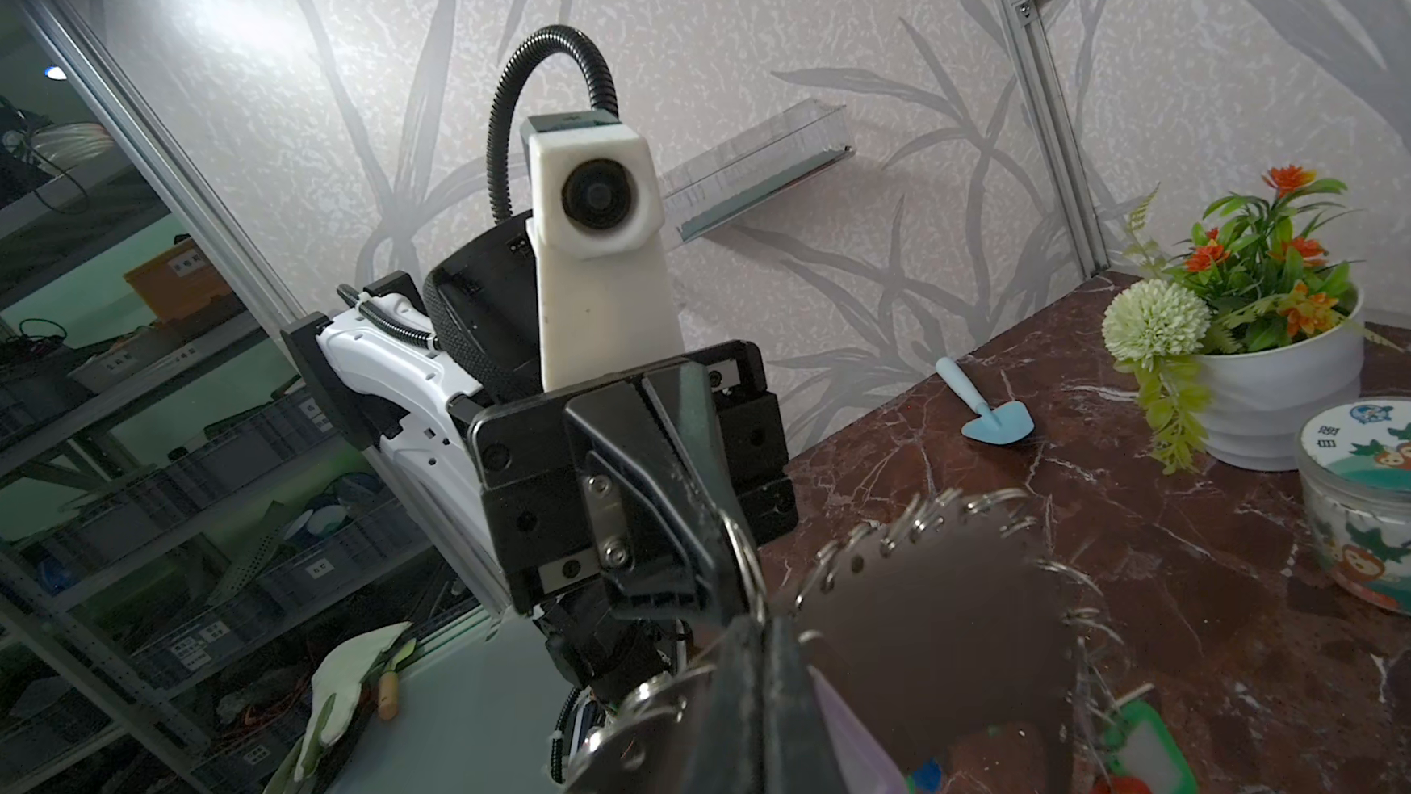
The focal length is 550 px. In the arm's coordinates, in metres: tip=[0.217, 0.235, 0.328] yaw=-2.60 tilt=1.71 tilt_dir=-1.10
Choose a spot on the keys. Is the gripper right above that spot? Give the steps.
Keys: at (859, 760)
Going straight down, the gripper lands: below the picture
Gap right in the picture ≈ 0.015 m
Gap up in the picture ≈ -0.022 m, ignoring height (the point only appears above the landing spot because of the viewpoint)
Picture right, in the arm's axes = (cos(yaw), sin(yaw)) = (cos(-2.60), sin(-2.60)) = (-0.857, -0.516)
Picture up, in the arm's axes = (-sin(yaw), cos(yaw)) = (0.516, -0.857)
Move = gap right × picture right + gap up × picture up = 0.015 × (-0.857, -0.516) + (-0.022) × (0.516, -0.857) = (-0.024, 0.011) m
Goal = tip + move = (0.217, 0.235) + (-0.024, 0.011) = (0.193, 0.246) m
Distance to move = √((-0.024)² + 0.011²) = 0.026 m
Lined up (within 0.02 m)? 0.026 ≥ 0.02, so no
